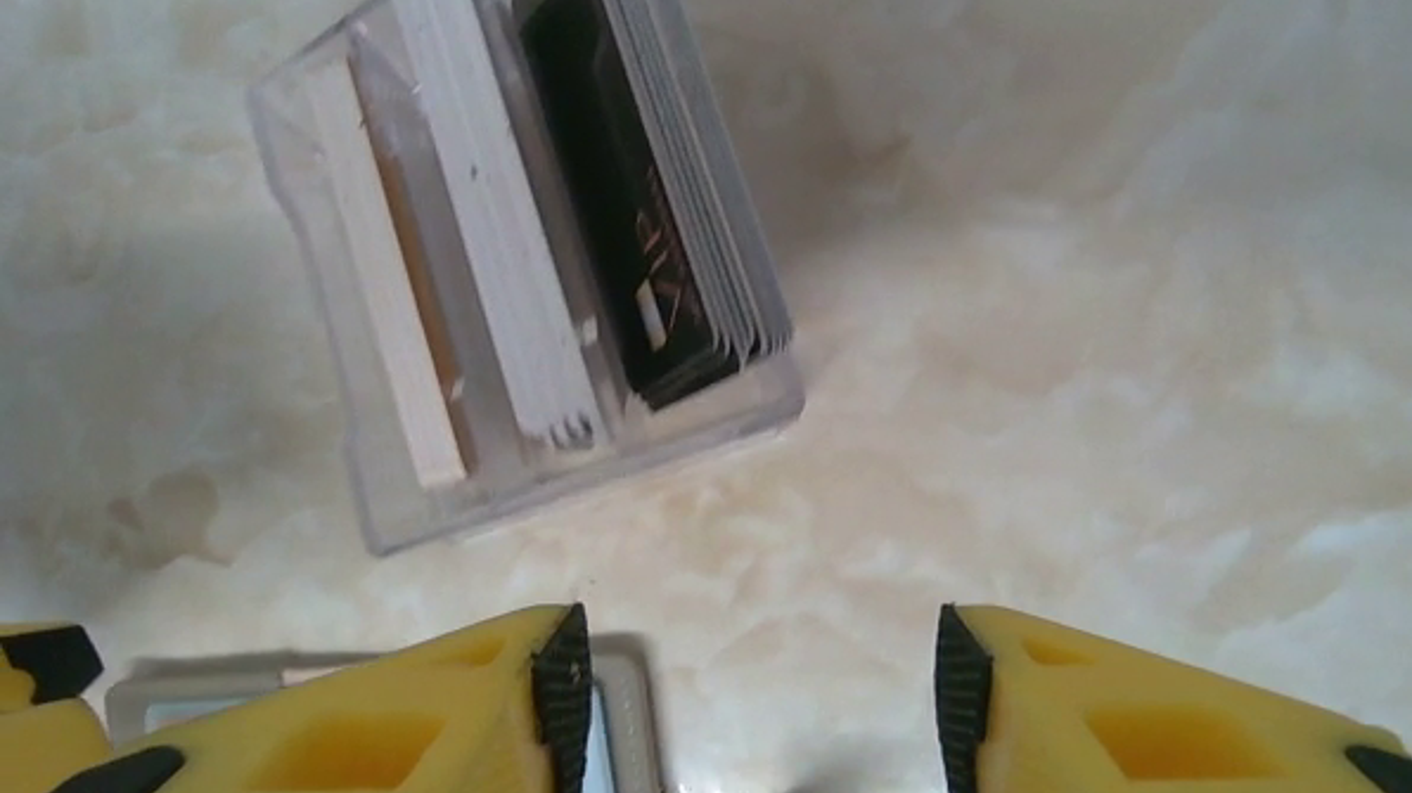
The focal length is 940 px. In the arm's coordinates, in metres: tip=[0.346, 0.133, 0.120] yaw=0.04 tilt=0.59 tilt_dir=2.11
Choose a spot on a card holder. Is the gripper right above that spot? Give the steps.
Card holder: pixel (498, 147)
Going straight down, the gripper lands at: (920, 494)
Error right in the image ≈ -0.058 m
Error up in the image ≈ 0.063 m
Image right, in the arm's axes = (cos(yaw), sin(yaw)) = (cos(0.04), sin(0.04)) = (0.999, 0.040)
Image up, in the arm's axes = (-sin(yaw), cos(yaw)) = (-0.040, 0.999)
Move = error right · image right + error up · image up = -0.058 · (0.999, 0.040) + 0.063 · (-0.040, 0.999) = (-0.060, 0.061) m
New position = tip + move = (0.346, 0.133) + (-0.060, 0.061) = (0.286, 0.194) m
Length of the move = √((-0.060)² + 0.061²) = 0.086 m
Lined up (within 0.02 m)? 0.086 ≥ 0.02, so no
